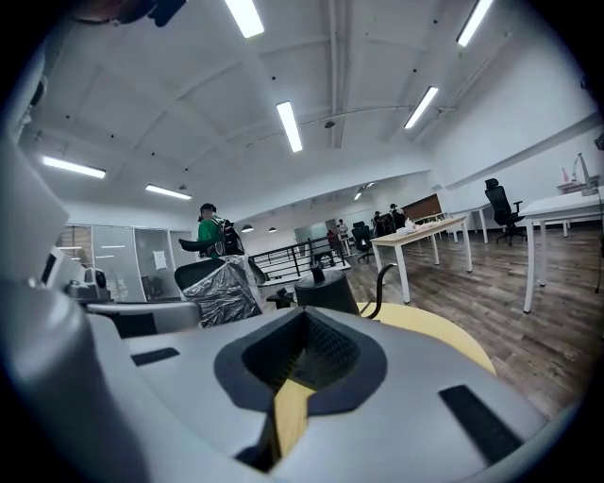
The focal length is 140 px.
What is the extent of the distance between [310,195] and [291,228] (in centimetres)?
176.7

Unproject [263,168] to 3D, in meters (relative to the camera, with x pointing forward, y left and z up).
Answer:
(4.160, 1.190, 2.197)

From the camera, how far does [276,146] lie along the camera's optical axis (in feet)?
11.568

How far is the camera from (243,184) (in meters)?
4.288

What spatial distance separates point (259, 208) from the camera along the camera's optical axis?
4285 millimetres

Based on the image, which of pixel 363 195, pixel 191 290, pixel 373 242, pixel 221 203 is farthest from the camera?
pixel 363 195

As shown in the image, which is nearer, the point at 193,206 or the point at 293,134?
the point at 293,134

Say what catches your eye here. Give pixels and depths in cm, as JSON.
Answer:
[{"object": "kettle", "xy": [326, 291], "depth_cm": 24.1}]

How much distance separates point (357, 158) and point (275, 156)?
2460mm

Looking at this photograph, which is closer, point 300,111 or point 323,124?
point 300,111

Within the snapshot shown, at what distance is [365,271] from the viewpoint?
3154 mm

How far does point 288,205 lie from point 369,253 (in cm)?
300.2

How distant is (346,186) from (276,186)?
82.90 inches

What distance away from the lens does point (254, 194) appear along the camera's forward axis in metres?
4.279

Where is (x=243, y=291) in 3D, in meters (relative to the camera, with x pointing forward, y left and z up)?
(1.067, 0.466, -0.431)

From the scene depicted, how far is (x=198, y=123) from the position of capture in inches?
83.65

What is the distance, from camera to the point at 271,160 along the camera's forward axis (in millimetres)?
4105

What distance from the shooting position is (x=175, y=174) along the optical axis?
3.231m
